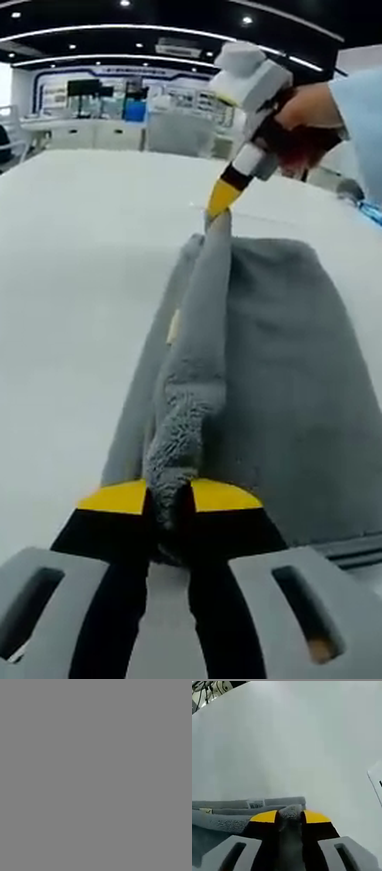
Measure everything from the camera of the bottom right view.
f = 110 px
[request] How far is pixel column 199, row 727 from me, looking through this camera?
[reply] It's about 0.251 meters away.
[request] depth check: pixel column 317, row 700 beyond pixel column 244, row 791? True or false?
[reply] True.
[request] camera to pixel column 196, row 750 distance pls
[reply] 0.226 meters from the camera.
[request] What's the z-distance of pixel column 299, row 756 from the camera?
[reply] It's about 0.195 meters away.
